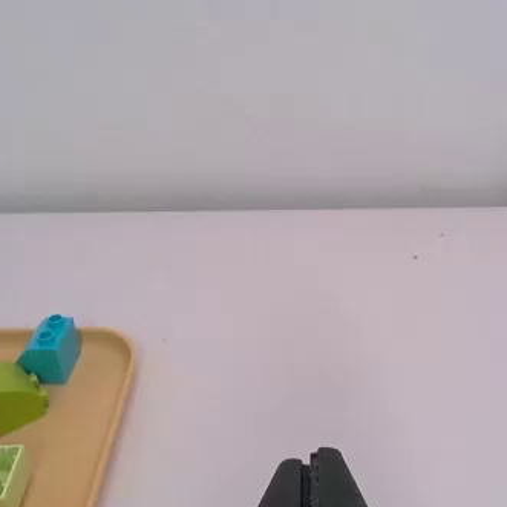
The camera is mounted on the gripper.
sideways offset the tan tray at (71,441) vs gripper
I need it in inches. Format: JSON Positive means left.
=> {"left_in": 5.2}
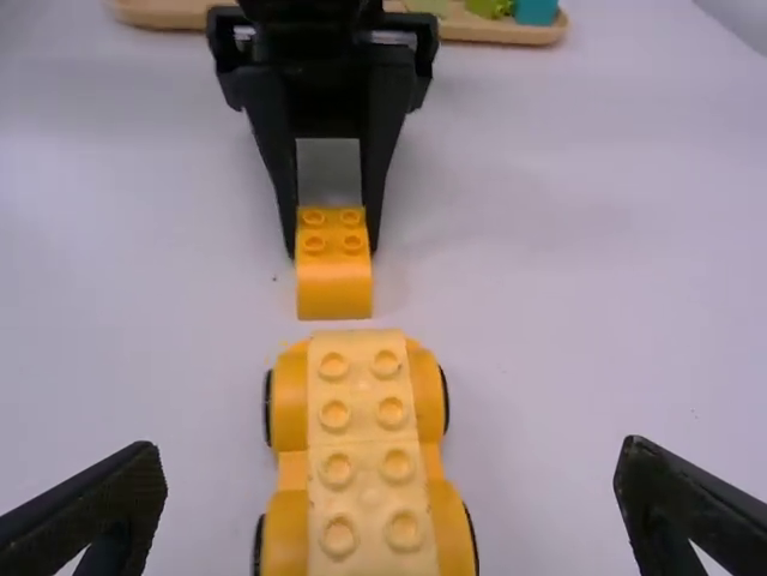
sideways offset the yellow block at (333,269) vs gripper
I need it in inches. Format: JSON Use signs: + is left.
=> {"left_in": 0.9}
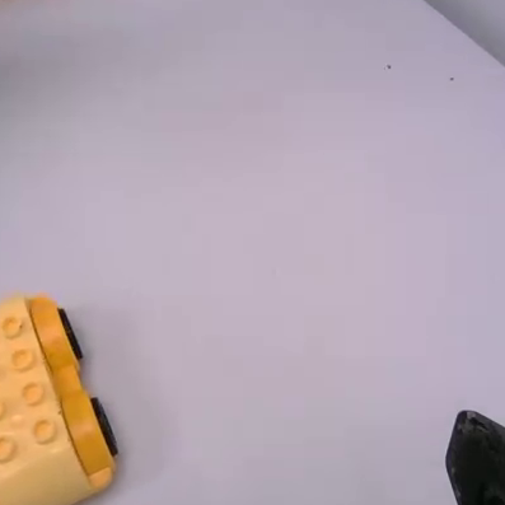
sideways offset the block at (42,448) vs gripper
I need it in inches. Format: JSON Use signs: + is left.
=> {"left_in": 2.4}
